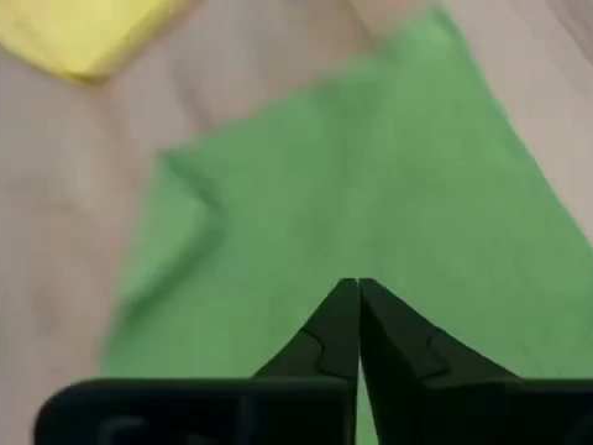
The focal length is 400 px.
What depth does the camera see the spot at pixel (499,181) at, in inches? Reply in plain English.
The spot at pixel (499,181) sits 9.0in from the camera.
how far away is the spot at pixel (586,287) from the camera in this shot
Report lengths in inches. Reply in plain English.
Seen from the camera, the spot at pixel (586,287) lies at a depth of 8.0in.
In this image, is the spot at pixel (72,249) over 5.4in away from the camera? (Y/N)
Y
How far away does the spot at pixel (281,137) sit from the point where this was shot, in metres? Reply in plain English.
The spot at pixel (281,137) has a depth from the camera of 0.265m.
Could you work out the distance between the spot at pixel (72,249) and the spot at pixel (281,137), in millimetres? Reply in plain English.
Going straight from the spot at pixel (72,249) to the spot at pixel (281,137) covers 154mm.
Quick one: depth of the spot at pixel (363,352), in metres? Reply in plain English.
Seen from the camera, the spot at pixel (363,352) lies at a depth of 0.090m.
